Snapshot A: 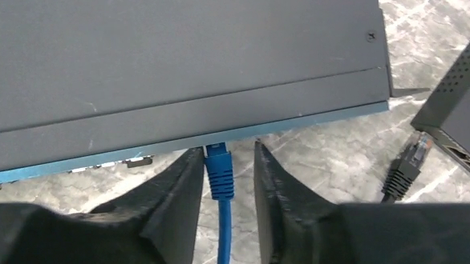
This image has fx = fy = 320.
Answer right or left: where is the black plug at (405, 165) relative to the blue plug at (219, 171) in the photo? right
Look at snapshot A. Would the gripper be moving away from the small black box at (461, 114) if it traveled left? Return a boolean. True
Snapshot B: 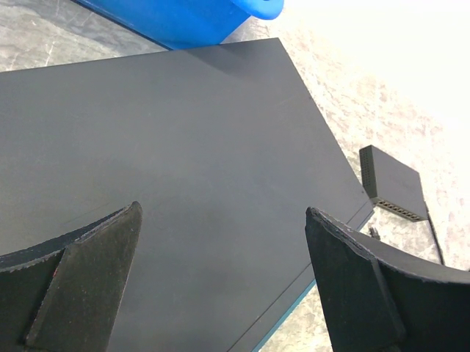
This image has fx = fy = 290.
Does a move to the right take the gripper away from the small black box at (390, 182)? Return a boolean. False
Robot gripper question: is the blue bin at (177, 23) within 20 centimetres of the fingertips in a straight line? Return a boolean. False
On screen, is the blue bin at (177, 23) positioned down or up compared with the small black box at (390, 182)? up
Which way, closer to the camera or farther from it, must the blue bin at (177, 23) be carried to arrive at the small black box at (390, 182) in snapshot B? farther
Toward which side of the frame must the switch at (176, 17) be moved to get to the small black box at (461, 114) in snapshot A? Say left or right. right
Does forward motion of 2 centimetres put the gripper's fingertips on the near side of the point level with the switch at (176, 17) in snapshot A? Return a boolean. True
